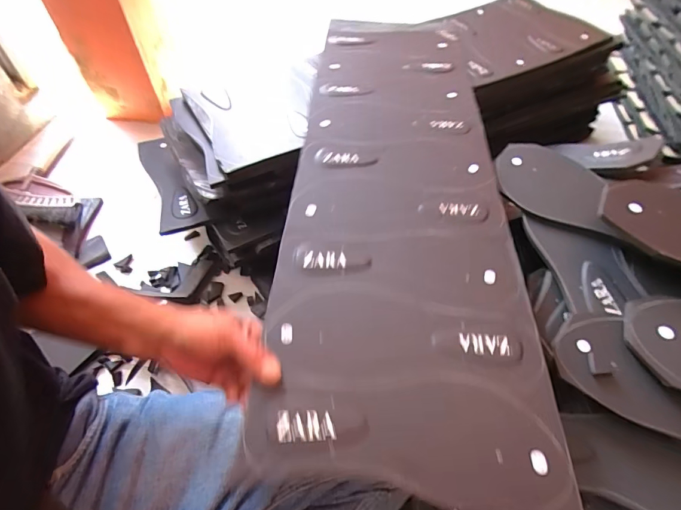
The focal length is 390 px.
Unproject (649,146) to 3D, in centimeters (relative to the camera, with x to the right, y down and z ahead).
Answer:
(41.8, -14.7, 53.2)

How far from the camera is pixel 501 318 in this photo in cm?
37.3

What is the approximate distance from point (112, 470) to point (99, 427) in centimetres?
5.0

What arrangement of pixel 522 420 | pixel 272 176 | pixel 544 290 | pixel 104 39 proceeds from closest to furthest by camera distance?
pixel 522 420 → pixel 544 290 → pixel 272 176 → pixel 104 39

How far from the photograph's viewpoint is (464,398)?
326 mm

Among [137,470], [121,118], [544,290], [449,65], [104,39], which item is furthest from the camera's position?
[121,118]

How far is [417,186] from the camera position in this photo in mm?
492

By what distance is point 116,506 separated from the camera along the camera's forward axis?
13.90 inches

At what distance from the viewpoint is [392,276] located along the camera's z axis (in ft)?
1.327

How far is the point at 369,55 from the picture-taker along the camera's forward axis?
70.0 centimetres

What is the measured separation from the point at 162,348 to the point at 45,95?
0.985 m

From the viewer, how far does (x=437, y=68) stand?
658 millimetres

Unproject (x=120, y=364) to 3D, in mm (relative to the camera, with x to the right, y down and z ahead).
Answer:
(-331, 165, 570)

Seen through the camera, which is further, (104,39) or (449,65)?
(104,39)

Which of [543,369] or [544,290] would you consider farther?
[544,290]

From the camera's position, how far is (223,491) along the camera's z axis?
36.2 cm

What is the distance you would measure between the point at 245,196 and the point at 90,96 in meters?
0.685

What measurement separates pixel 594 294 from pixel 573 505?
0.242 meters

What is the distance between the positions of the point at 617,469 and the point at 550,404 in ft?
0.400

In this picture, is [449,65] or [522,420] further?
[449,65]

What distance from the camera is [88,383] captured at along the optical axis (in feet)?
1.416

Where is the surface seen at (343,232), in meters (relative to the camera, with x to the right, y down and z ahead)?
(0.003, -0.026, 0.442)

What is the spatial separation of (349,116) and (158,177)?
361 millimetres
